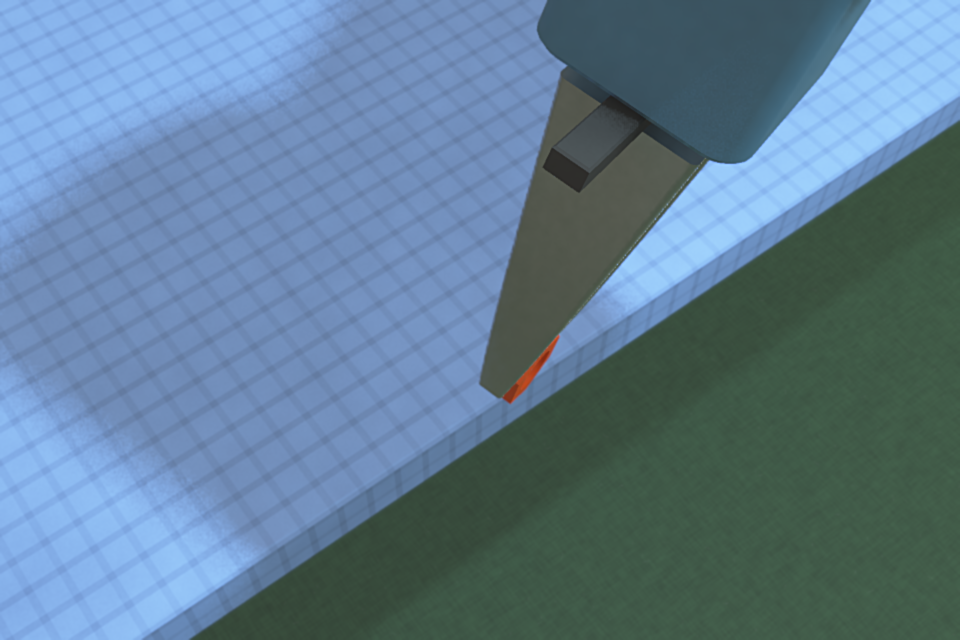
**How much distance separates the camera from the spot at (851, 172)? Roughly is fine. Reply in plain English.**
It's about 56 cm away.

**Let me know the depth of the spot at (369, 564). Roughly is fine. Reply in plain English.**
Approximately 128 cm.

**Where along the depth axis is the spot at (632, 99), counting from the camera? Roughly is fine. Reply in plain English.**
22 cm from the camera.

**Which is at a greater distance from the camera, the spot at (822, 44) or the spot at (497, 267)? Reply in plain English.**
The spot at (497, 267), I'd say.

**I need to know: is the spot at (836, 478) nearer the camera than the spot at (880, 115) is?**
No.

